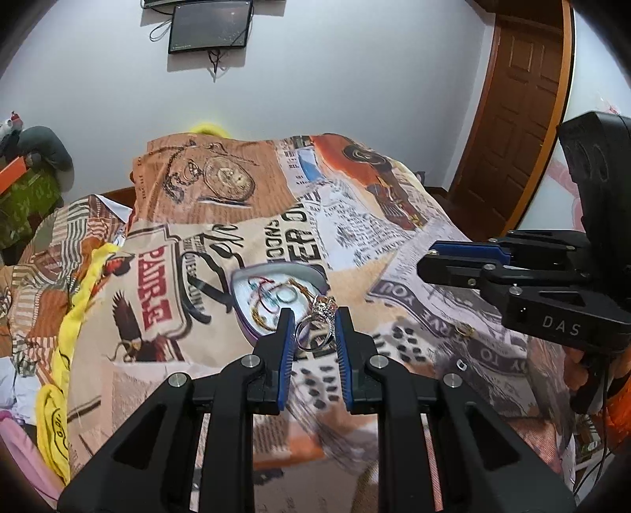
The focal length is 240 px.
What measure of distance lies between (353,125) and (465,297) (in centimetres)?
145.9

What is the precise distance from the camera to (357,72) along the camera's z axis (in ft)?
3.818

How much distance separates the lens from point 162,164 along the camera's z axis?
1.393 ft

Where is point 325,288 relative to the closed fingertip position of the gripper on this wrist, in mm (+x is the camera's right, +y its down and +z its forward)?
(11, 1, 121)

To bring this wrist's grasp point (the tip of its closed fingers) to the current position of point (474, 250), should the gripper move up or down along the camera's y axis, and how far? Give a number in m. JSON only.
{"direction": "up", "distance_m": 0.037}

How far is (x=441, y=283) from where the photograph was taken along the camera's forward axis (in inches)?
5.32

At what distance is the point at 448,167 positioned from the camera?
1973mm

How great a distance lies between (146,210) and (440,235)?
557 mm

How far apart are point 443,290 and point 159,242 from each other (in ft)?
1.534

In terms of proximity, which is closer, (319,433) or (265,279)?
(319,433)

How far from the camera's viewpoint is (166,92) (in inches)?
34.11

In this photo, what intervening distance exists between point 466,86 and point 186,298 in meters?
2.373

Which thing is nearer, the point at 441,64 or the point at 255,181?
the point at 255,181

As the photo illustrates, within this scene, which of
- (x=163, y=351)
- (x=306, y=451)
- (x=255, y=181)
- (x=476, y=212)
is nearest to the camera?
(x=306, y=451)

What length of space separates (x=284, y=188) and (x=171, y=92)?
0.995 meters

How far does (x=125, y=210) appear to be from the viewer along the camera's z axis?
632 mm

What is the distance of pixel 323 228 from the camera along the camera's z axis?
1.203 feet

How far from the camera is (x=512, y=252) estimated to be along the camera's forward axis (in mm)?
129

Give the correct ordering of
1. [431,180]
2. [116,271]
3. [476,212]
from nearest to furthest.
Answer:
[116,271] → [476,212] → [431,180]

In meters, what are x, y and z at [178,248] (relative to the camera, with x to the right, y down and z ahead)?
(-0.178, -0.008, 0.279)

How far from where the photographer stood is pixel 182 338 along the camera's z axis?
198mm

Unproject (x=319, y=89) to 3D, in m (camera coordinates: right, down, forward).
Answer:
(0.021, -0.962, 1.180)

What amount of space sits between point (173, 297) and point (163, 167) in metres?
0.349

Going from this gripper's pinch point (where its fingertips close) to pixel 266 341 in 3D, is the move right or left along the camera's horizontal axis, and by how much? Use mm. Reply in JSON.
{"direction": "left", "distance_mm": 20}

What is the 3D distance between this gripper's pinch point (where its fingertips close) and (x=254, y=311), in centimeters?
11.3

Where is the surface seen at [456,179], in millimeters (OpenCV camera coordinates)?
(1318, -703, 1926)

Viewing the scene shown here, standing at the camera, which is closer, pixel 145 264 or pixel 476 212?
pixel 145 264
